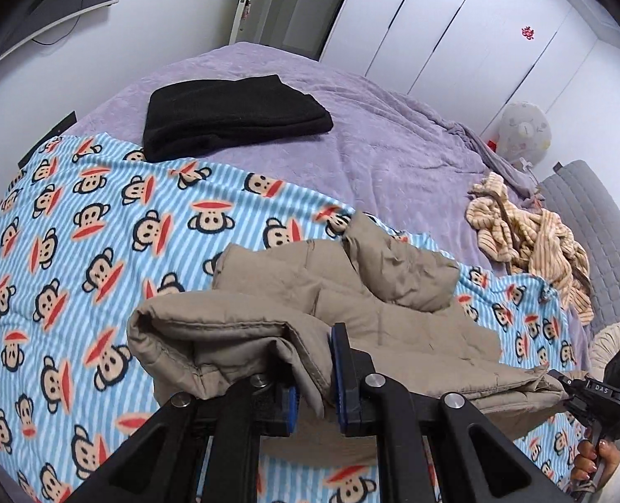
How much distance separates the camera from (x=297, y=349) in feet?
0.290

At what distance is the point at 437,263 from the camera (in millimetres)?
458

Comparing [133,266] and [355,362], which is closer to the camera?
[355,362]

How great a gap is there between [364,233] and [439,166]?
653mm

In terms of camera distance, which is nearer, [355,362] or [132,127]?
[355,362]

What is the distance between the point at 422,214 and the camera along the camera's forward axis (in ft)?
2.076

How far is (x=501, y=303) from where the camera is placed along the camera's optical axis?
518 mm

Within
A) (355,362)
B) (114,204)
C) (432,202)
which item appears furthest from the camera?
(432,202)

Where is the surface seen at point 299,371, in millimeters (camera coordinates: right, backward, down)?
(-4, -82, 42)

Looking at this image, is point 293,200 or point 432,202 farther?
point 432,202

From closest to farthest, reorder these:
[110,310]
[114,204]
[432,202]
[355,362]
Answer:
[355,362] → [110,310] → [114,204] → [432,202]

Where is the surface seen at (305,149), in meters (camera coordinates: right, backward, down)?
(-0.012, -0.601, -0.253)

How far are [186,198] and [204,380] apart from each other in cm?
38.7

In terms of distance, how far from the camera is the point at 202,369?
0.096 metres

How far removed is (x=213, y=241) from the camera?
382mm

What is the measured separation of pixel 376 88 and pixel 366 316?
3.707 feet

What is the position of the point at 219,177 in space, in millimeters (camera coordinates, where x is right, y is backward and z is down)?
(-171, -452, -141)

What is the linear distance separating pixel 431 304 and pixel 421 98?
2017 mm

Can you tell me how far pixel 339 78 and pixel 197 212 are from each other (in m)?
1.013

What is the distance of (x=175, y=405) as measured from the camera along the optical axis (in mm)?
61

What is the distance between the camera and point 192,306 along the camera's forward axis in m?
0.095

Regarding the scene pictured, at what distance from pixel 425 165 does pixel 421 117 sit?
42.1cm

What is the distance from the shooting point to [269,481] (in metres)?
0.224
